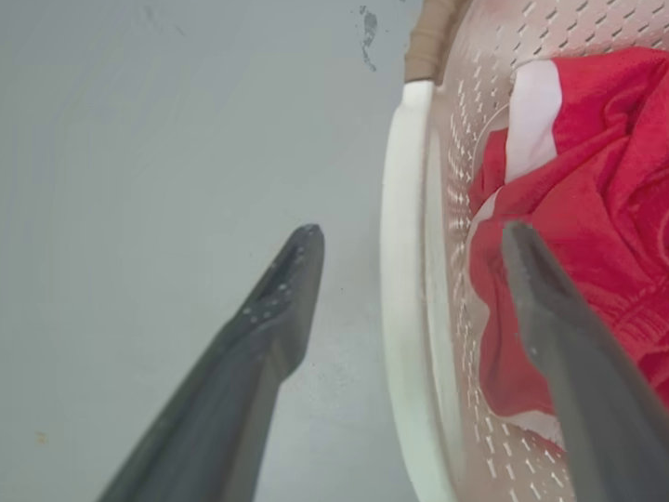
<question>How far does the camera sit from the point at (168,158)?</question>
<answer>about 34.9 centimetres</answer>
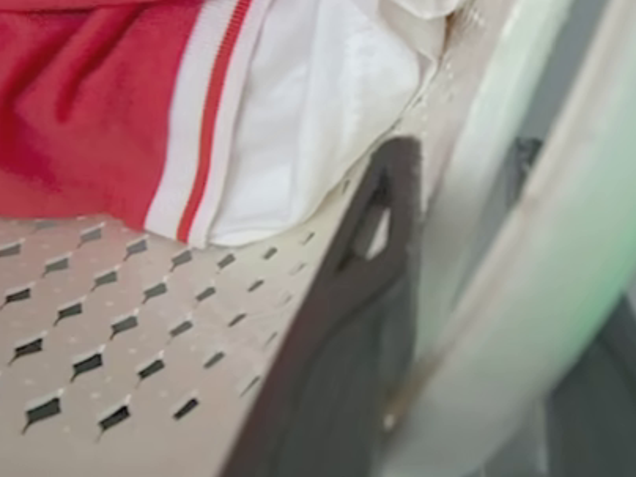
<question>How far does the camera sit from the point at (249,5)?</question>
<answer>about 19.0 centimetres</answer>
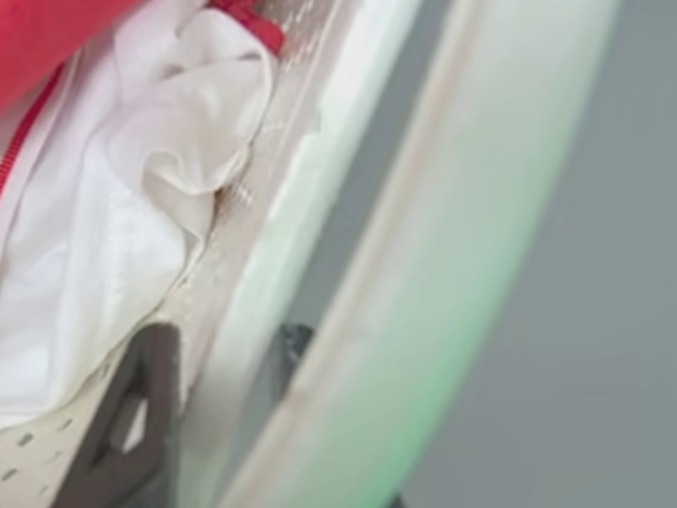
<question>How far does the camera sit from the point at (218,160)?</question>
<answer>about 17.8 centimetres</answer>
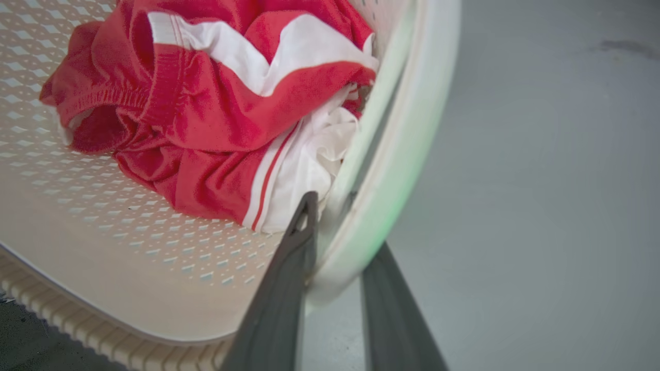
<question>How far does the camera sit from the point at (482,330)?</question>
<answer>about 26.6 centimetres</answer>
